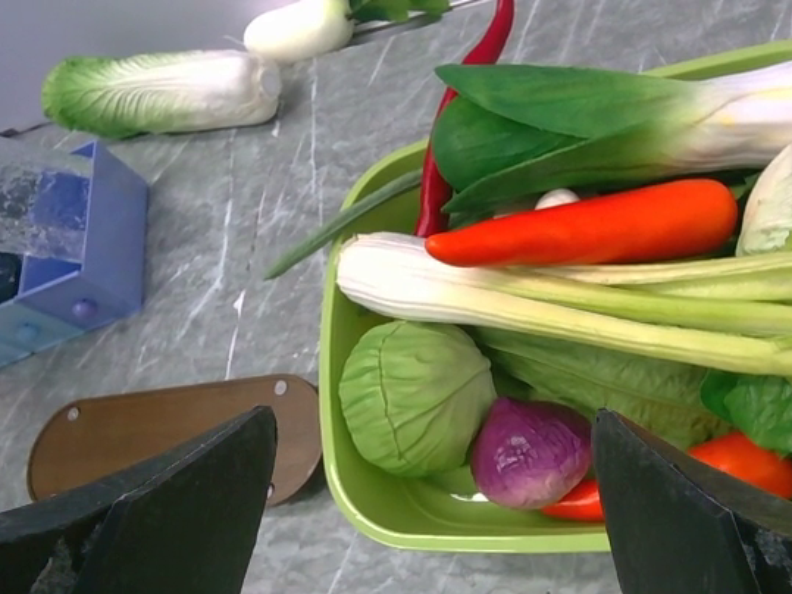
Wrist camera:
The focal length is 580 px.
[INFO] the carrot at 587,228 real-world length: 168mm
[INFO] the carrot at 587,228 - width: 34mm
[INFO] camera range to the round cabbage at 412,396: 324mm
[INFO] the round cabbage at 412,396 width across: 94mm
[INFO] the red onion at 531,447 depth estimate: 314mm
